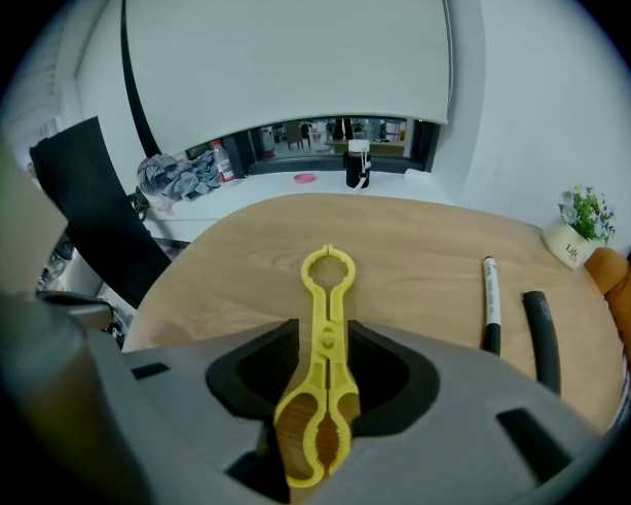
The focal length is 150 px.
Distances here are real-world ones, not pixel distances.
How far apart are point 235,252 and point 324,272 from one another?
13.9 cm

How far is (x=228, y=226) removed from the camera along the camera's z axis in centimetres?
27.7

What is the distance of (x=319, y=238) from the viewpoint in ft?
0.736

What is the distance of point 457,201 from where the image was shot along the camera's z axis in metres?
0.352

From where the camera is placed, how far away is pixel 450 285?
14.2cm

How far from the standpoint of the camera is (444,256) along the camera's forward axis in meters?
0.172

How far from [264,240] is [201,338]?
156mm

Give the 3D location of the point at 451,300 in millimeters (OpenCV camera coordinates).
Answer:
(145, 54, 129)

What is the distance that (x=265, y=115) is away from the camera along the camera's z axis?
46.4 centimetres

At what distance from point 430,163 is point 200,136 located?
112.1 cm

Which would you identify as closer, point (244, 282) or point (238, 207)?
point (244, 282)

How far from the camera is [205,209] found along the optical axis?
0.634m

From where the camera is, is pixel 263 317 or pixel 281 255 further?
pixel 281 255

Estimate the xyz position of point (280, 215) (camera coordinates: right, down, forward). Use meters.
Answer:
(-0.067, -0.070, 0.284)

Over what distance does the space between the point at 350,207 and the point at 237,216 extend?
232mm

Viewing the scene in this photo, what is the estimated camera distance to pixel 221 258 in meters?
0.214

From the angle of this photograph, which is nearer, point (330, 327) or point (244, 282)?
point (330, 327)
